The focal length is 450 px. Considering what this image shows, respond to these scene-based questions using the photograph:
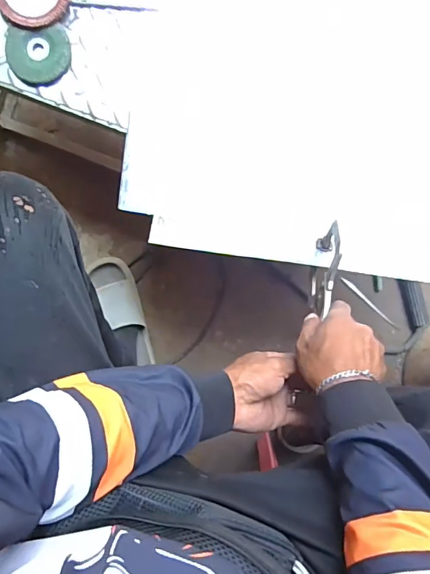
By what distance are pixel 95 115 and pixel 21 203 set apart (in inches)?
9.97

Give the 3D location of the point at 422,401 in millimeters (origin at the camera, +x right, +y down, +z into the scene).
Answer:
(213, 120, 481)

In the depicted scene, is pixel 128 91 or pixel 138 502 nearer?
pixel 138 502

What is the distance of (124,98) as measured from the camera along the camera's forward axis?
2.033 feet

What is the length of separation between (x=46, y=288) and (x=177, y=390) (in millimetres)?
155

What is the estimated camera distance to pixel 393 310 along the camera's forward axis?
0.935m

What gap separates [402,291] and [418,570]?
66.9 centimetres

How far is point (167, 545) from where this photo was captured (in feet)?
1.008

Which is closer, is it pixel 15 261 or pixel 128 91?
pixel 15 261

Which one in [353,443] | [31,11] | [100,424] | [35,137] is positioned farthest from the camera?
[35,137]

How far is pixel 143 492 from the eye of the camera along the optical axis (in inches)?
14.97

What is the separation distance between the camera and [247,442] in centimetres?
87.2

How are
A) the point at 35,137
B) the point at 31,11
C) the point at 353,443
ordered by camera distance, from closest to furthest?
1. the point at 353,443
2. the point at 31,11
3. the point at 35,137

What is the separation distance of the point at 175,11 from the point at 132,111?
139 millimetres

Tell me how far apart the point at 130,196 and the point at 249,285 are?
1.205 feet

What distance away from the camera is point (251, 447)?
34.26 inches

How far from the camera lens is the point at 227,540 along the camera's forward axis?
0.332 metres

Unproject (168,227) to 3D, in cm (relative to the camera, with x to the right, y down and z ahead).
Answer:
(-6.4, -7.8, 61.7)

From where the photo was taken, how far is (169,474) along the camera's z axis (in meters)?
0.418

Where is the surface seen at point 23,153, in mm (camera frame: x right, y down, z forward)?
(-375, -257, 881)

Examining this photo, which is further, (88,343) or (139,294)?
(139,294)

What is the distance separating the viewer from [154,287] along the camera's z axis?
0.908 m

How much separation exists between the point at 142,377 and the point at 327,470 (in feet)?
0.631
